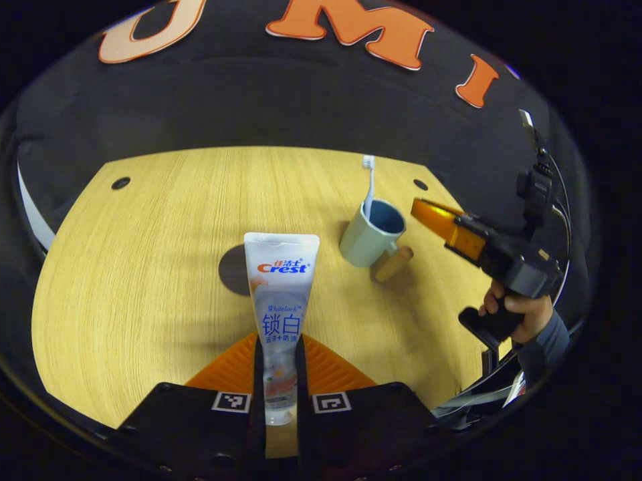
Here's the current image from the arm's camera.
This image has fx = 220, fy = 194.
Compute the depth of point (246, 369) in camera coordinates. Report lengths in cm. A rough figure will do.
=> 8 cm
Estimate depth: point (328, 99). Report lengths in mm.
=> 488 mm
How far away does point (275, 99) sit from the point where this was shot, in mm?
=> 459 mm
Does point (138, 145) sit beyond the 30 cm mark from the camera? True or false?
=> True
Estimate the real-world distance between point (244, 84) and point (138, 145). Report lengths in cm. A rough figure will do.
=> 40 cm
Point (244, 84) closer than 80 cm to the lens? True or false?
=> True
